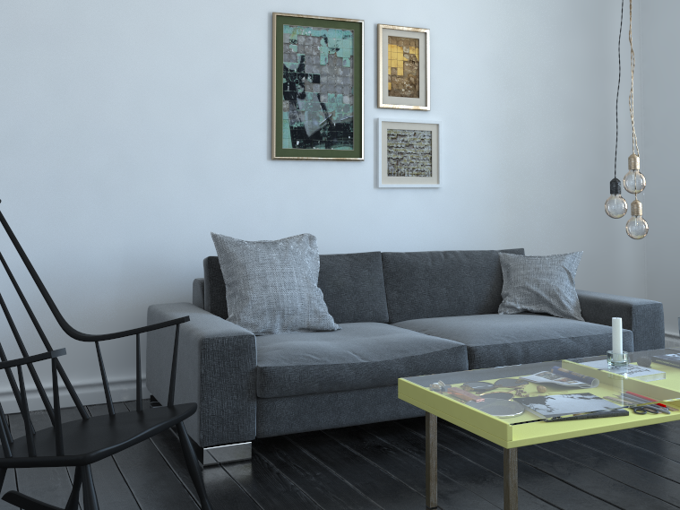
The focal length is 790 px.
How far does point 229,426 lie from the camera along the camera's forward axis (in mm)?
3084

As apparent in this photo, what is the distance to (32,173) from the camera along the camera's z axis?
3.80 m

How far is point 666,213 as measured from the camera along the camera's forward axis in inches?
208

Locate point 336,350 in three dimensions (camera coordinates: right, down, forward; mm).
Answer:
(-14, 389, 3349)

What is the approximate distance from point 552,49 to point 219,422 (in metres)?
3.35

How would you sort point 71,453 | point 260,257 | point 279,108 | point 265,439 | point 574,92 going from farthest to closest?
point 574,92 > point 279,108 > point 260,257 > point 265,439 > point 71,453

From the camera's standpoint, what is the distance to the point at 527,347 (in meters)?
3.61

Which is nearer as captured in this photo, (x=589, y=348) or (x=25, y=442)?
(x=25, y=442)

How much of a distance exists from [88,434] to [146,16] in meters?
2.47

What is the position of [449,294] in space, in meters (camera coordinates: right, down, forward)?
(0.59, 0.21, 4.29)

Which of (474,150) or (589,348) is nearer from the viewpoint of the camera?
(589,348)

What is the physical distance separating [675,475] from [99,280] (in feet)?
8.83

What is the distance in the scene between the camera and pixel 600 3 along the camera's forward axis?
5.20m

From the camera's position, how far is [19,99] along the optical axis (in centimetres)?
375

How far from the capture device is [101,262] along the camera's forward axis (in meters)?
3.97

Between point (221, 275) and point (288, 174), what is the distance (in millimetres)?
796

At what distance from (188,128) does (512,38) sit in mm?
2196

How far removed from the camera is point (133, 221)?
4015 mm

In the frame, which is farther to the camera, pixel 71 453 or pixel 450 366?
pixel 450 366

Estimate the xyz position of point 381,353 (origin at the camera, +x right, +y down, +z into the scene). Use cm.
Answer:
(17, 41, 337)

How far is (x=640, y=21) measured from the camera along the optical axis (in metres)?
5.36

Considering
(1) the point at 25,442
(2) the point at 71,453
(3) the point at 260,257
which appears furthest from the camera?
(3) the point at 260,257

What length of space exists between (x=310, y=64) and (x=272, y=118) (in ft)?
1.29
